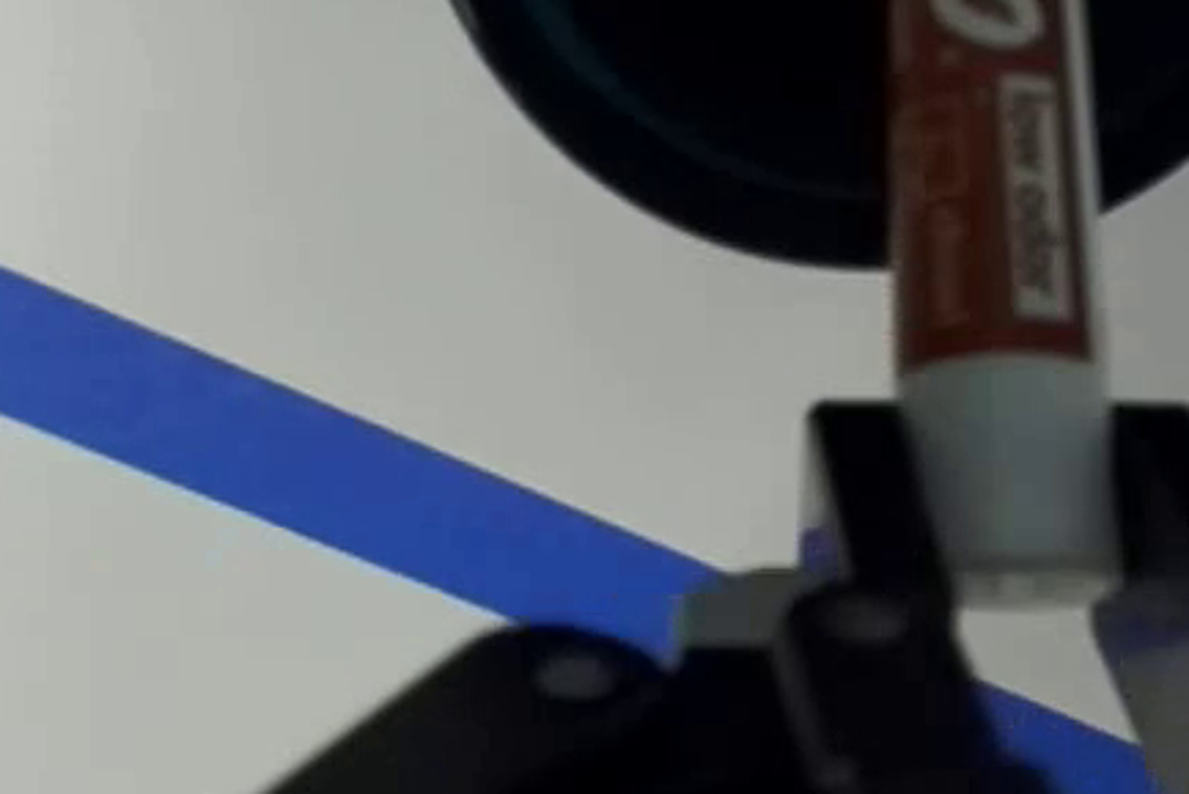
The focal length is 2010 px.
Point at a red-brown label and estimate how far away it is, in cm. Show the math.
Pixel: (989, 262)
Endpoints: (892, 33), (1073, 25)
Size in pixels = √((1073 − 892)² + (33 − 25)²) = 181 px
Real size ≈ 1.6 cm
Depth = focal length × real size ÷ size in pixels = 2010 × 1.6 ÷ 181 = 17.8 cm
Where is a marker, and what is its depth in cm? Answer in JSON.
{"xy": [989, 64], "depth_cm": 17.5}
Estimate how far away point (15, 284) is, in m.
0.307
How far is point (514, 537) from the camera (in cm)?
33.4
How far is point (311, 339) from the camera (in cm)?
31.5
